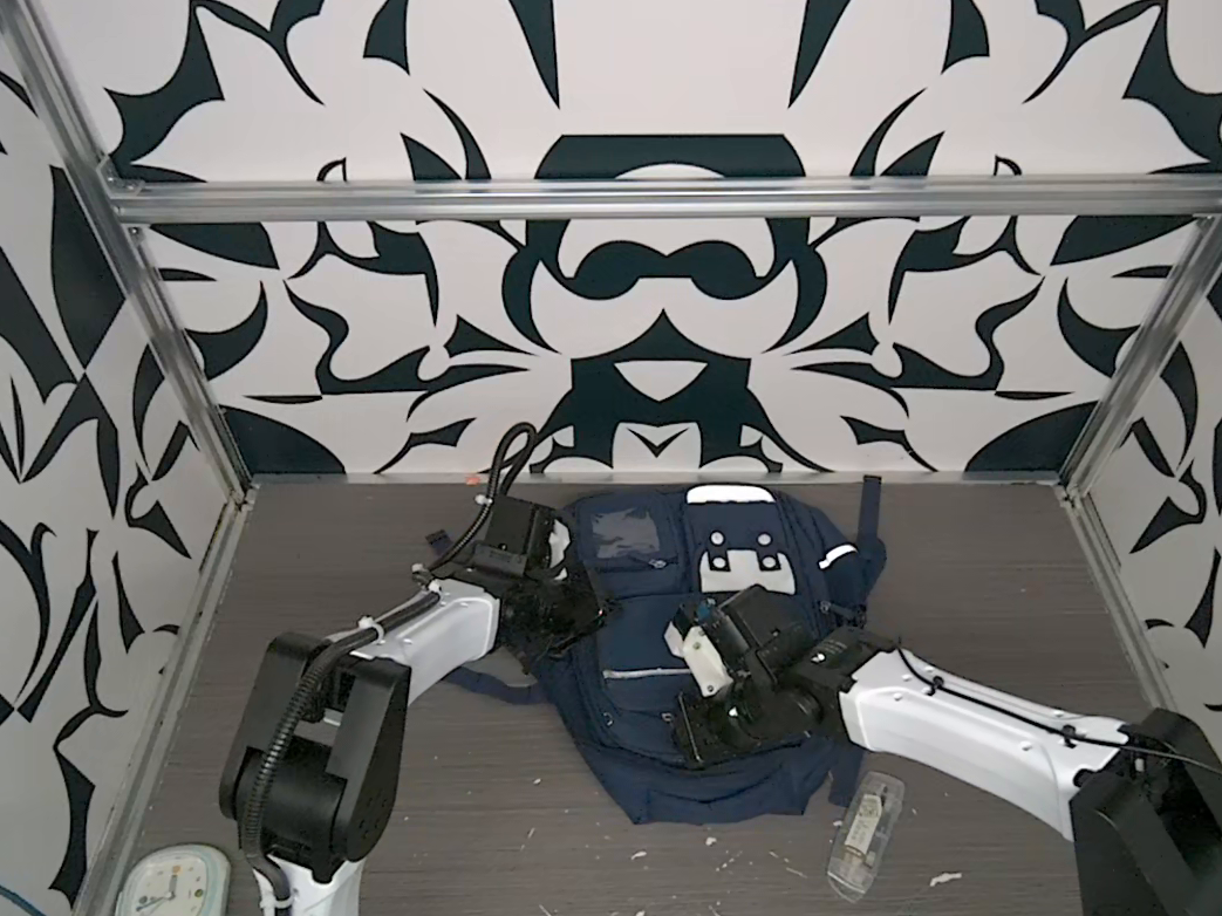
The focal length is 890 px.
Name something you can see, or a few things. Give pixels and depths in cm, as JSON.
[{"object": "round mint alarm clock", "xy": [178, 887], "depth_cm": 85.3}]
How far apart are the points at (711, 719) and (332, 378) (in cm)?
69.8
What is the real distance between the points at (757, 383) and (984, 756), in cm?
72.3
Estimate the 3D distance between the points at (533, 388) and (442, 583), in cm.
50.7
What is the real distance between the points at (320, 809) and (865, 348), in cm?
90.1
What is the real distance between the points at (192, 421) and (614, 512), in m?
0.573
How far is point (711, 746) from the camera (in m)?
0.791
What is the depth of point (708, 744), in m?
0.790
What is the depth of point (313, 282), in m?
1.050
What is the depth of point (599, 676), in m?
0.929
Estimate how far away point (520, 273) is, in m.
1.044
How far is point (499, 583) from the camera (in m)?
0.755
